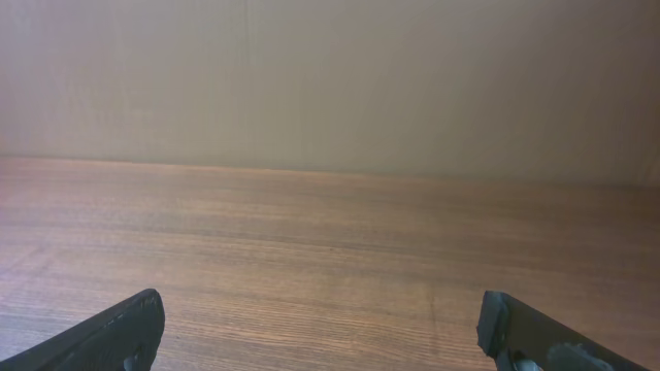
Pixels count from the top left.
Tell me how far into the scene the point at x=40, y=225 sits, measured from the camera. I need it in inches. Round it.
Around 19 inches.
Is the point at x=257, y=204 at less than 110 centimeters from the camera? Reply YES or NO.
YES
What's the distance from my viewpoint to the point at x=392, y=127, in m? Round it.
0.61 meters, roughly.
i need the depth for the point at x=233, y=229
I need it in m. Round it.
0.46 meters, roughly.
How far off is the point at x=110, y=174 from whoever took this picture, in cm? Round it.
I'd say 63 centimeters.
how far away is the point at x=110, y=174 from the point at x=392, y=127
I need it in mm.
Estimated: 537 millimeters.
